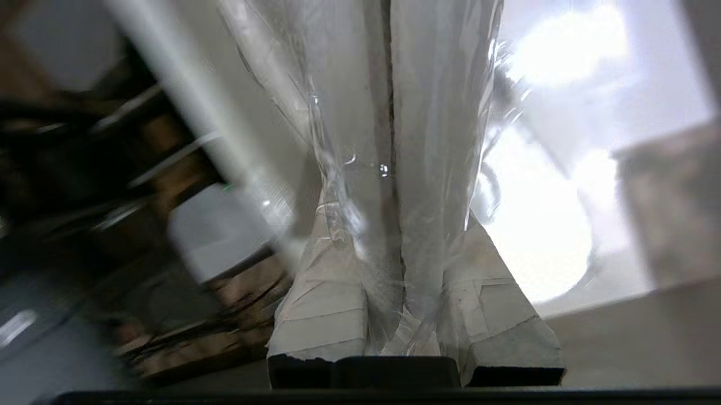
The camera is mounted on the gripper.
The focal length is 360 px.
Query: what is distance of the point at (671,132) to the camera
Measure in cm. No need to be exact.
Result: Maybe 29 centimeters.
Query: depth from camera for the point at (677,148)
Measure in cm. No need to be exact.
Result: I'd estimate 29 centimeters.
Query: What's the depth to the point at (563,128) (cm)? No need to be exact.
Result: 30 centimeters or so.
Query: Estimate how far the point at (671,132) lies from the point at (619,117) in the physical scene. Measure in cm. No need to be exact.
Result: I'd say 4 centimeters.
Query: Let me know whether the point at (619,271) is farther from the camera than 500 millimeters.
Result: no
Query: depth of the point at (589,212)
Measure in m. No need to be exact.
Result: Looks like 0.32 meters.
